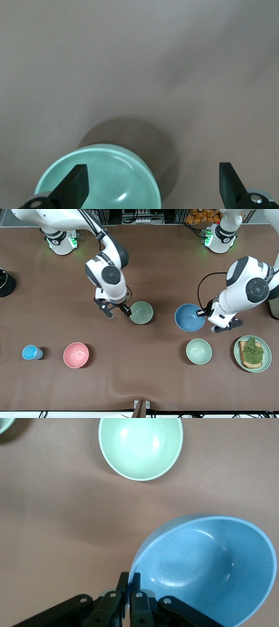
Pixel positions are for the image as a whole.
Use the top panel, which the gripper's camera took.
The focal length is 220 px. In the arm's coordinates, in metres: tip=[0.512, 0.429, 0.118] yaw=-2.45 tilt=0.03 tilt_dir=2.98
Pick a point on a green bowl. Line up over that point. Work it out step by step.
Green bowl: pixel (111, 199)
Where the gripper would land: (158, 119)
Offset right in the picture ≈ -0.059 m
Offset up in the picture ≈ -0.094 m
Picture right, in the arm's axes = (cos(yaw), sin(yaw)) = (cos(-2.45), sin(-2.45)) = (-0.770, -0.638)
Picture up, in the arm's axes = (-sin(yaw), cos(yaw)) = (0.638, -0.770)
Move = offset right × picture right + offset up × picture up = -0.059 × (-0.770, -0.638) + (-0.094) × (0.638, -0.770) = (-0.015, 0.110) m
Goal = tip + move = (0.512, 0.429) + (-0.015, 0.110) = (0.497, 0.539) m
Length of the move = √((-0.015)² + 0.110²) = 0.111 m
Lined up to begin with (within 0.02 m)? 0.111 ≥ 0.02, so no
